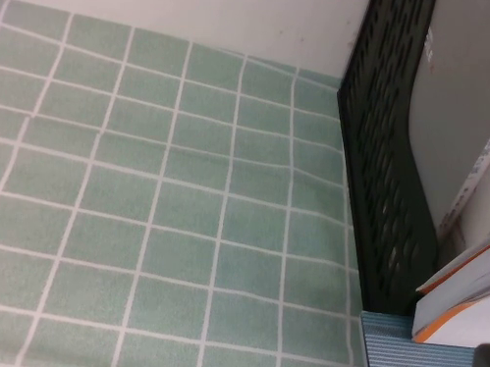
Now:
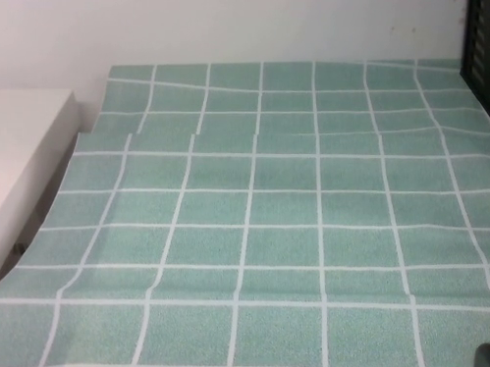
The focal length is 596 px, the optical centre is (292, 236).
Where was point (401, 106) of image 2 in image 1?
[266, 125]
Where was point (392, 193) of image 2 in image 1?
[222, 243]
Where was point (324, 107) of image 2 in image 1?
[188, 105]
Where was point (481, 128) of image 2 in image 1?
[333, 175]
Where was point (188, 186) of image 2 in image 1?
[5, 188]
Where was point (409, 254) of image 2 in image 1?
[215, 327]
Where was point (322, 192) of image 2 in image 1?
[152, 227]
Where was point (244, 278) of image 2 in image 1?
[36, 329]
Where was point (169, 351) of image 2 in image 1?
out of view
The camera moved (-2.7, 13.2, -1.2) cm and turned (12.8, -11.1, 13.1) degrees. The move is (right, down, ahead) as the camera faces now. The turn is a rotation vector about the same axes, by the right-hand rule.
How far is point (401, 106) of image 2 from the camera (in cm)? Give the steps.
In image 1: (266, 125)
Lens distortion: small
Without the rotation = (266, 125) rotated by (-12.8, 11.1, -13.1) degrees = (372, 254)
Shift in y = 254 − 106 = 148 px
Pixels from centre = 254 − 236 = 18 px
Depth = (focal length × move down − pixels from centre × move ahead) ÷ shift = (596 × 13.2 − 18 × (-1.2)) ÷ 148 = (7867.2 − (-21.6)) ÷ 148 = 7888.8 ÷ 148 = 53.3 cm
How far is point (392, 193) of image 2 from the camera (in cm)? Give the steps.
In image 1: (222, 243)
Lens distortion: small
Without the rotation = (222, 243) rotated by (-12.8, 11.1, -13.1) degrees = (356, 381)
Shift in y = 381 − 193 = 188 px
Pixels from centre = 381 − 236 = 145 px
Depth = (focal length × move down − pixels from centre × move ahead) ÷ shift = (596 × 13.2 − 145 × (-1.2)) ÷ 188 = (7867.2 − (-174)) ÷ 188 = 8041.2 ÷ 188 = 42.8 cm
